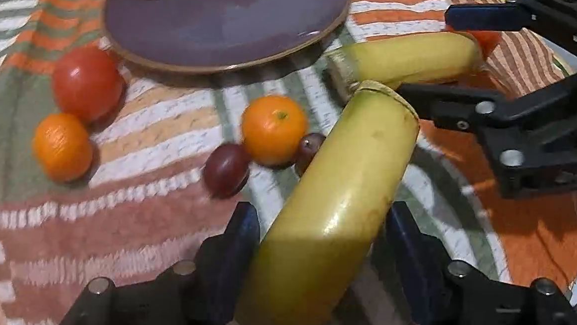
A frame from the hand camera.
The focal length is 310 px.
Q: The small orange fruit at (x=274, y=121) remains still. In the picture, must the round dark purple plate at (x=254, y=10) travel down or up to get to it?
A: down
Q: What horizontal direction, left or right, takes the small orange fruit at (x=274, y=121) to the red round tomato at (x=88, y=83) in this picture?
A: left
Q: Depth from the camera, the round dark purple plate at (x=254, y=10) as reference: is the small orange fruit at (x=274, y=121) farther or closer?
A: closer
Q: Going by the photo, to move the round dark purple plate at (x=254, y=10) to where the red round tomato at (x=88, y=83) is, would you go right or left?
A: left
Q: Considering only the vertical axis of the image, is the red round tomato at (x=88, y=83) down or up from the round dark purple plate at (x=254, y=10)?
A: down
Q: In terms of width, is the small orange fruit at (x=274, y=121) smaller than 2 inches? (yes/no)
A: yes
Q: If the robot picked up the red round tomato at (x=88, y=83) and set it down at the round dark purple plate at (x=254, y=10), would the object move farther from the camera or closer to the camera?
A: farther
